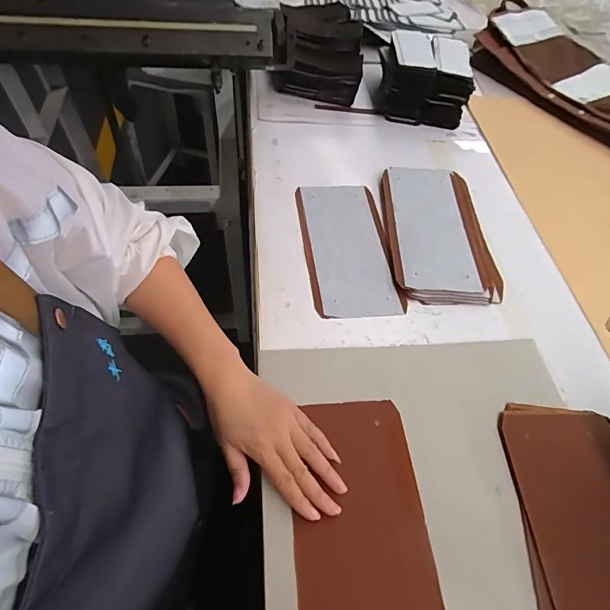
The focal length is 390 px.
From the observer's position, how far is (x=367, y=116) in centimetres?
76.5

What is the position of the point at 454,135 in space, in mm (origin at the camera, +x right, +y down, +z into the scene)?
(290, -329, 758)

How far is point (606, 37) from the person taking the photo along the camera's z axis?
1.048 m

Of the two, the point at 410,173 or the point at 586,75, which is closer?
the point at 410,173

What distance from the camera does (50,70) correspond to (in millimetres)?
886

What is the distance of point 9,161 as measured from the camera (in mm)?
259

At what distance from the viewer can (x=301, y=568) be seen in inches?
14.10

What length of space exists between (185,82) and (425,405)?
1.026 meters

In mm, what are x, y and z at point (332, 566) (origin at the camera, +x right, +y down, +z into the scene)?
(25, 240, 359)

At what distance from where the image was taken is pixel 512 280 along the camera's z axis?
57.2cm

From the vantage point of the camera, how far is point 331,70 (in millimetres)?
725

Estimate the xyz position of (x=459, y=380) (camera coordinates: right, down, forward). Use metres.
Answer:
(0.186, 0.092, 0.471)

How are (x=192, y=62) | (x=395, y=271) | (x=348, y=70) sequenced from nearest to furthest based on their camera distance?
(x=395, y=271) → (x=192, y=62) → (x=348, y=70)

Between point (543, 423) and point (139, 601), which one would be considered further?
point (543, 423)

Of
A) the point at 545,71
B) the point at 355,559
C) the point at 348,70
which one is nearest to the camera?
the point at 355,559

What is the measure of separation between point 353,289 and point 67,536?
0.402 meters

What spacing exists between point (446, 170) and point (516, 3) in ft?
1.860

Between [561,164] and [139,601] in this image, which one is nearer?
[139,601]

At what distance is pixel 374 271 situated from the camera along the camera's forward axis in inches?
22.11

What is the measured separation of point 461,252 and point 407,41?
0.480 m

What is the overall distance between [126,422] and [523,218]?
656mm

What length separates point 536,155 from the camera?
795 mm

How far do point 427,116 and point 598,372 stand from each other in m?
0.538
